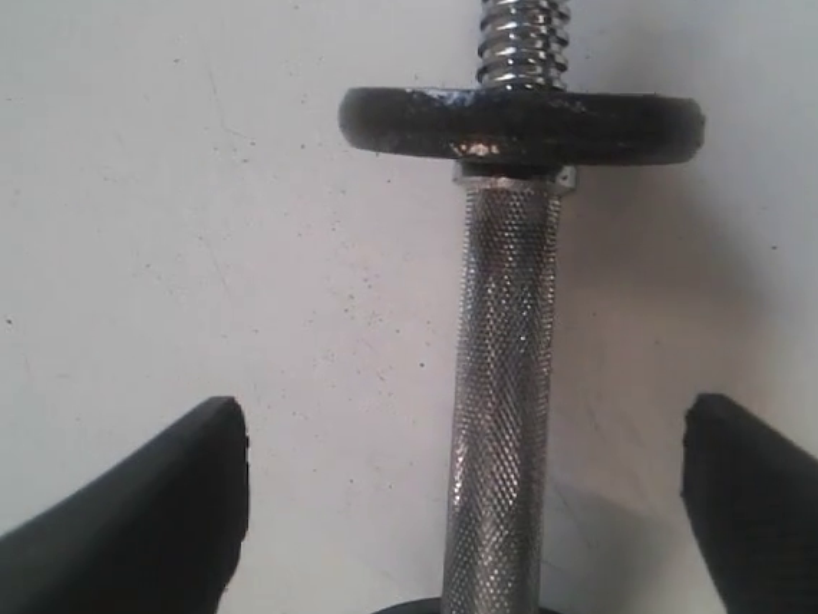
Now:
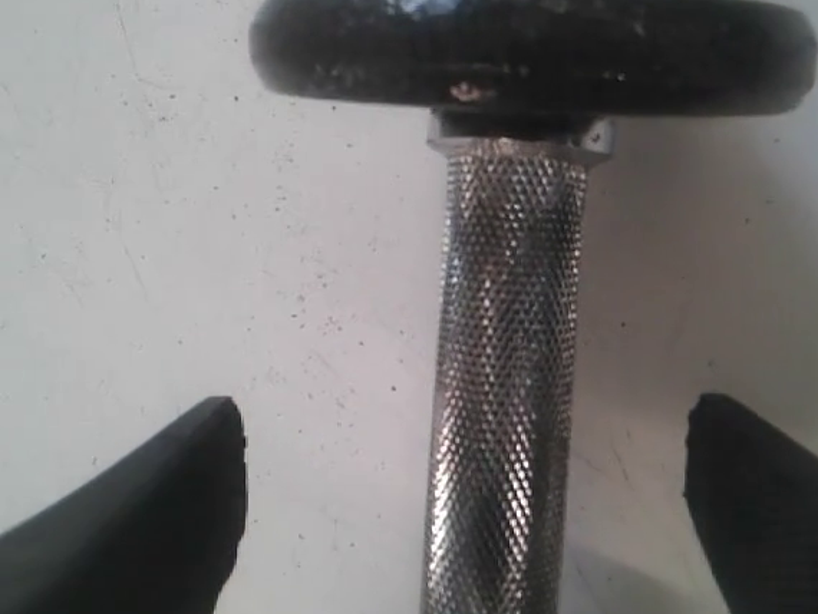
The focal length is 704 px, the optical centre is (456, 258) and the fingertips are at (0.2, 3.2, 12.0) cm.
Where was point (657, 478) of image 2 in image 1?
[621, 426]
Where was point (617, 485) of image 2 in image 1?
[591, 434]
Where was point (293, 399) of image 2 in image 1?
[345, 374]
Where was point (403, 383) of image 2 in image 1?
[430, 361]
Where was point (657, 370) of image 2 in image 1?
[621, 347]
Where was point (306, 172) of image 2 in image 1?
[356, 201]
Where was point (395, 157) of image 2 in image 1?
[422, 189]
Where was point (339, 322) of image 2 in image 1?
[380, 314]
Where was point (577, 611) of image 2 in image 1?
[564, 533]
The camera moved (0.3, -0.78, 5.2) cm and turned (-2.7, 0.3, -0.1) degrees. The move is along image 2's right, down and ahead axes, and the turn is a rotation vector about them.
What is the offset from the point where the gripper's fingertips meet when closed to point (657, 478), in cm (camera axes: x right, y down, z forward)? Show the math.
Match in image 1: (621, 426)
Lens distortion: small
Without the rotation = (621, 426) rotated by (2.7, -0.3, 0.1) degrees = (615, 391)
Shift in y = 391 - 478 = -87 px
Pixels from centre = 391 - 258 = 133 px
Depth = (focal length * move down - pixels from centre * move ahead) / shift = (704 * (-0.78) - 133 * 5.2) / (-87) = (-549.12 - 691.6) / (-87) = -1240.72 / (-87) = 14.3 cm
Right of the camera = (x - centre x) * depth / focal length = (657 - 456) * 14.3 / 704 = 4.1 cm
Down from the camera = (y - centre y) * depth / focal length = (478 - 258) * 14.3 / 704 = 4.5 cm
Offset = (right, down, depth) - fingertips = (4.1, 4.5, 14.3) - (0.2, 3.2, 12.0) = (3.9, 1.3, 2.3) cm
If I closed now, would that point be between the fingertips? no
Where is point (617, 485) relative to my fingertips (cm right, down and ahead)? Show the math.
Match in image 1: (591, 434)
Lens distortion: small
Without the rotation = (591, 434) rotated by (2.7, -0.3, 0.1) degrees = (586, 399)
Shift in y = 399 - 485 = -86 px
Pixels from centre = 399 - 258 = 141 px
Depth = (focal length * move down - pixels from centre * move ahead) / shift = (704 * (-0.78) - 141 * 5.2) / (-86) = (-549.12 - 733.2) / (-86) = -1282.32 / (-86) = 14.9 cm
Right of the camera = (x - centre x) * depth / focal length = (617 - 456) * 14.9 / 704 = 3.4 cm
Down from the camera = (y - centre y) * depth / focal length = (485 - 258) * 14.9 / 704 = 4.8 cm
Offset = (right, down, depth) - fingertips = (3.4, 4.8, 14.9) - (0.2, 3.2, 12.0) = (3.2, 1.6, 2.9) cm
If I closed now, would that point be between the fingertips? no
